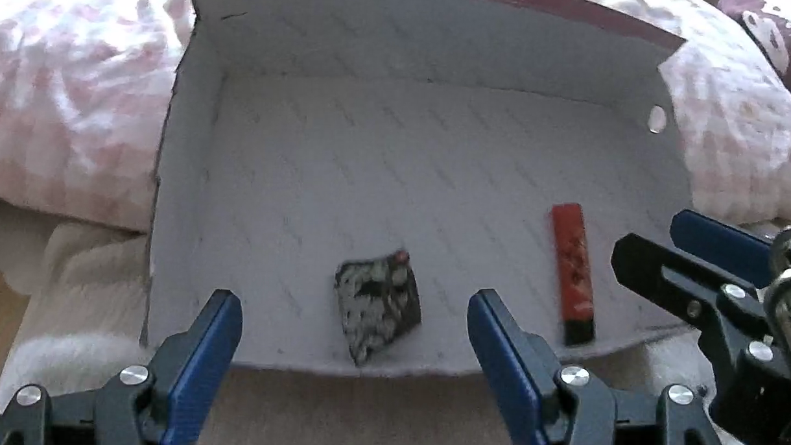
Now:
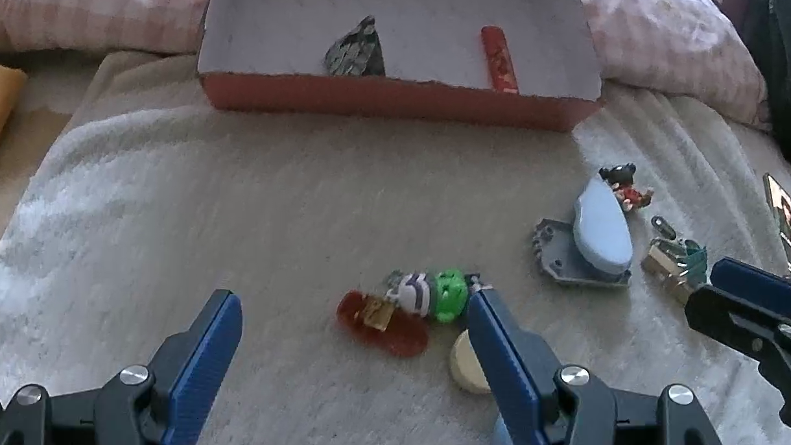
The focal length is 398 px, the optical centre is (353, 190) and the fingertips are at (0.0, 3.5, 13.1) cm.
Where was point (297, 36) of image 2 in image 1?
[297, 237]
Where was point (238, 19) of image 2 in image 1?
[212, 202]
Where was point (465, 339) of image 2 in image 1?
out of view
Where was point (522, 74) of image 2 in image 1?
[598, 281]
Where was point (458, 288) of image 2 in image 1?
out of view
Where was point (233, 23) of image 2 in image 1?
[205, 210]
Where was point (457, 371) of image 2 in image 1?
out of view
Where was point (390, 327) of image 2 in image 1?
out of view
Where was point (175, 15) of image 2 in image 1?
[128, 186]
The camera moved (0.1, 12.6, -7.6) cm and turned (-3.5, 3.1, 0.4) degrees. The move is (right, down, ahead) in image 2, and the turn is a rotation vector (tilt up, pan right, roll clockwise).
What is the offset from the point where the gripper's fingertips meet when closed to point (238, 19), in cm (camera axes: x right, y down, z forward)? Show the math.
In image 1: (212, 202)
Lens distortion: too large to triangulate
Estimated depth ≈ 27.8 cm
Right of the camera ≈ -8.8 cm
Down from the camera ≈ -13.2 cm
From the fingertips = (right, down, depth) - fingertips = (-8.8, -13.2, 27.8) - (0.0, 3.5, 13.1) = (-8.8, -16.7, 14.7) cm
Between the fingers? no
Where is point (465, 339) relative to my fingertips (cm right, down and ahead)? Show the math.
In image 1: out of view, so can't triangulate
Estimated depth ≈ 15.7 cm
Right of the camera ≈ 4.8 cm
Down from the camera ≈ 6.4 cm
From the fingertips = (right, down, depth) - fingertips = (4.8, 6.4, 15.7) - (0.0, 3.5, 13.1) = (4.8, 2.9, 2.6) cm
Between the fingers? no
